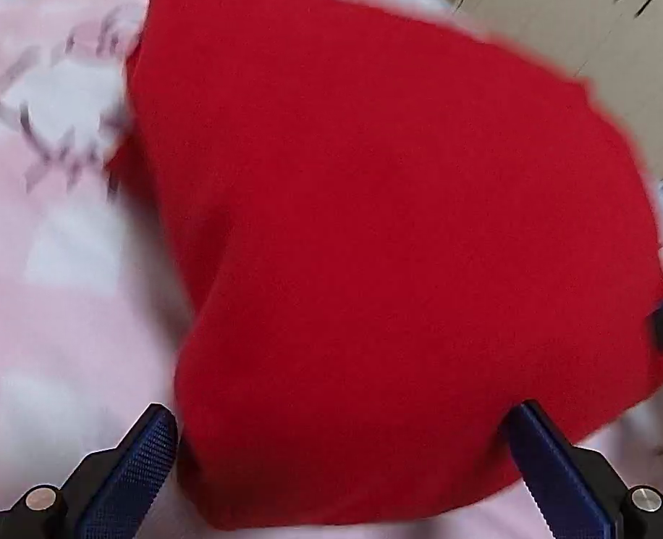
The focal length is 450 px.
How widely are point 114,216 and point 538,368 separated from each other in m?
0.182

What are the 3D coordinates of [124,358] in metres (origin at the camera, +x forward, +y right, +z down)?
(0.154, -0.078, 0.033)

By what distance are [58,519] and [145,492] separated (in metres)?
0.029

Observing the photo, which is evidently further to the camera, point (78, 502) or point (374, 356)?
point (374, 356)

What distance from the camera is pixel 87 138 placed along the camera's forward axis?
20.3cm

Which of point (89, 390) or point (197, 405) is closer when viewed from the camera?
point (197, 405)

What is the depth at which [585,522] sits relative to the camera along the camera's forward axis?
0.222 feet

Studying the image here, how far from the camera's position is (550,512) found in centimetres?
8.4

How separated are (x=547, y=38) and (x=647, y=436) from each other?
1.583 metres

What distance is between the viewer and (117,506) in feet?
0.249

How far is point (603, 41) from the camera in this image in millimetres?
1217

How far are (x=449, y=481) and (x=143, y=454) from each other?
88mm

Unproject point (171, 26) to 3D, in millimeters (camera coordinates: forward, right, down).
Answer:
(149, -63, -96)

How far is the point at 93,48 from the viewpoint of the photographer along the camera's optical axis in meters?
0.243

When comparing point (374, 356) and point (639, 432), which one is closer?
point (374, 356)

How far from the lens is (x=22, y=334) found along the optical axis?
140mm

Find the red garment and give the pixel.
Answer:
(377,237)

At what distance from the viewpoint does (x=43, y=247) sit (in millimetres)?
163
